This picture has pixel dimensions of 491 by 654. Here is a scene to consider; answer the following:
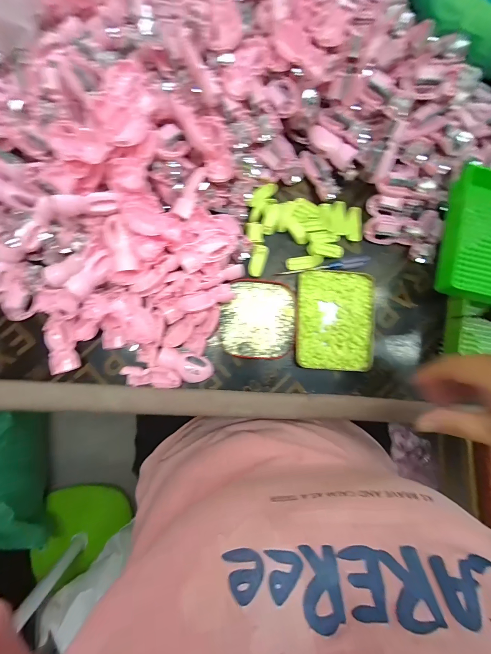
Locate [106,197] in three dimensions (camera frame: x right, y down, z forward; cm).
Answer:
(-14.6, -13.6, 31.4)

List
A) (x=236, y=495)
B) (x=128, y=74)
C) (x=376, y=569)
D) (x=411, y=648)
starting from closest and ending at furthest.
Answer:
(x=411, y=648) < (x=376, y=569) < (x=236, y=495) < (x=128, y=74)

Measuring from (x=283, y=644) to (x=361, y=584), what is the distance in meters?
0.060

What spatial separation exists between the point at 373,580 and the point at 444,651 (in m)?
0.042

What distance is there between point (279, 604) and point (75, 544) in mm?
1058

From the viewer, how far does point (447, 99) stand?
0.357 meters

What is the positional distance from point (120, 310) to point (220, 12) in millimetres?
334

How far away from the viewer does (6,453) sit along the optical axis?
821 millimetres

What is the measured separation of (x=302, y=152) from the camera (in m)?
0.392

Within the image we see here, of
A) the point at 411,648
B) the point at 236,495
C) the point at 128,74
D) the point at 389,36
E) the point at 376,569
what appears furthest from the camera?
the point at 389,36

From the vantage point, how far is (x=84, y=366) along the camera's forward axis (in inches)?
14.59

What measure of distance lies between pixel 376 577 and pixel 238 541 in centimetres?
9.3

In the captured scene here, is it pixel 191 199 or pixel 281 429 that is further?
pixel 281 429

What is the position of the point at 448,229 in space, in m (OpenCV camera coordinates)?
(0.247, -0.119, 0.365)

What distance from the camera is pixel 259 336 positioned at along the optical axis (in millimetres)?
390

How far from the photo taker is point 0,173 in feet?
1.063

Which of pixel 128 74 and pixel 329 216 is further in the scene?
pixel 329 216

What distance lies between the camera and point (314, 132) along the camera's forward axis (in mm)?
377

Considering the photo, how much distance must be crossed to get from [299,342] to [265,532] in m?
0.215

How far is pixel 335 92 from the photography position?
35.2 cm

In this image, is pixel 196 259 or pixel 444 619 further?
pixel 196 259

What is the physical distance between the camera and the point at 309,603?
18.9 cm

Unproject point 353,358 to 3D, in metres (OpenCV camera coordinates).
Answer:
(0.137, 0.040, 0.382)
